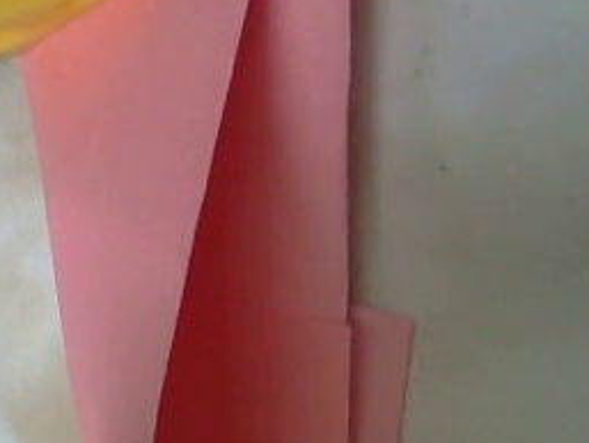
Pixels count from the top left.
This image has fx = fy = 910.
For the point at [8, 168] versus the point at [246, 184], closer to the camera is the point at [246, 184].
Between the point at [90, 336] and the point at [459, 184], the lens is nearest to the point at [459, 184].
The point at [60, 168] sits 109 millimeters from the camera.
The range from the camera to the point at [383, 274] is 86 millimeters.
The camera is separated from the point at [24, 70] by 113 millimeters.
